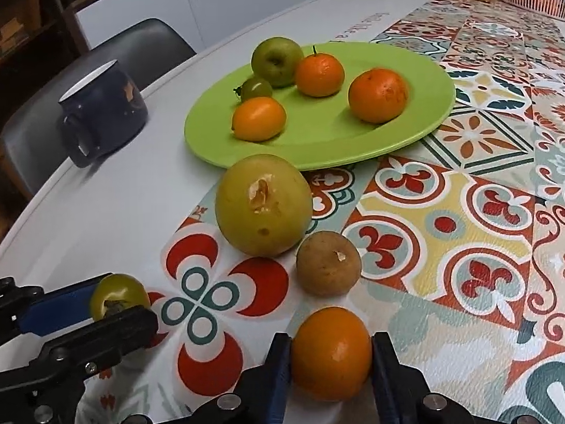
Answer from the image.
If the yellow-green round fruit near (264, 197) started tipping sideways toward the dark mug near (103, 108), which side of the yellow-green round fruit near (264, 197), right or left as the camera sees it, would need a brace?

Left.

Which direction of camera yaw, left or right, would take the dark mug farther from the middle of the image?

Right.

